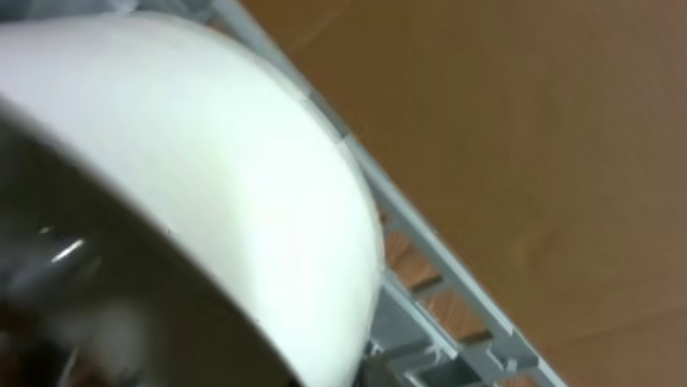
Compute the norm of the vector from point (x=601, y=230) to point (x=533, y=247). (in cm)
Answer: Somewhere around 5.4 cm.
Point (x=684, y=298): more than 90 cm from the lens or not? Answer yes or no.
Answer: no
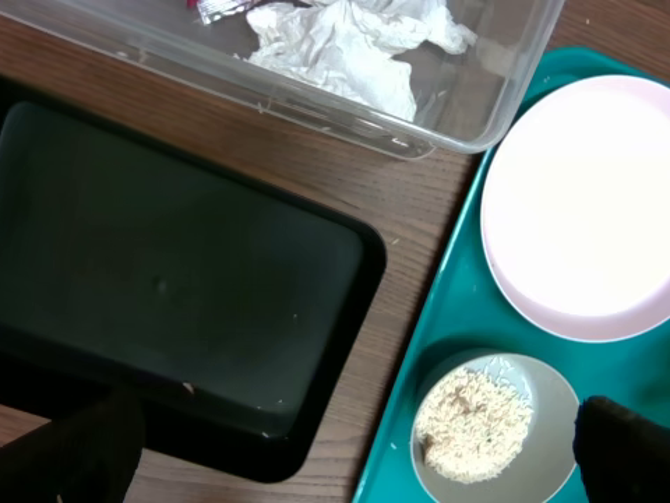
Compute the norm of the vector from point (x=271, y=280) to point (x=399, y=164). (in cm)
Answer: Somewhere around 12.2 cm.
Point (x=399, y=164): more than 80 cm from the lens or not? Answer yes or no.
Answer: no
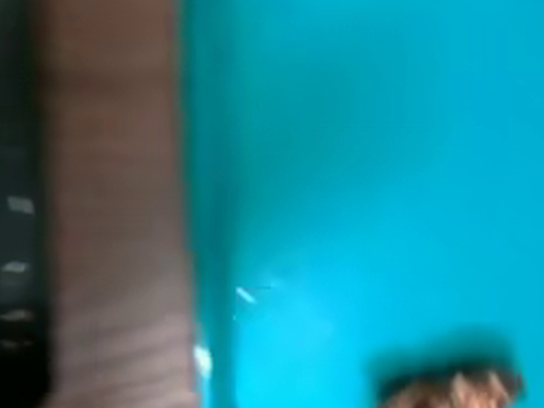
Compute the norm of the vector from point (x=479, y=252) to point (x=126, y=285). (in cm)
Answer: Somewhere around 14.9 cm.
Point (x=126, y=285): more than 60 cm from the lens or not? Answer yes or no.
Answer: no
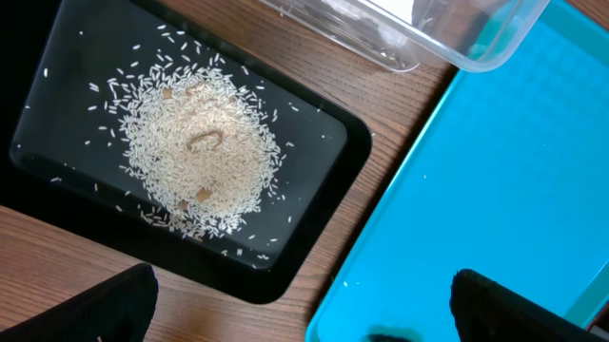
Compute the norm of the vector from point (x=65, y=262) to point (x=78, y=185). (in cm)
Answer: Somewhere around 8.2 cm.
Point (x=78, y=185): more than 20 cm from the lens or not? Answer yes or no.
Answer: yes
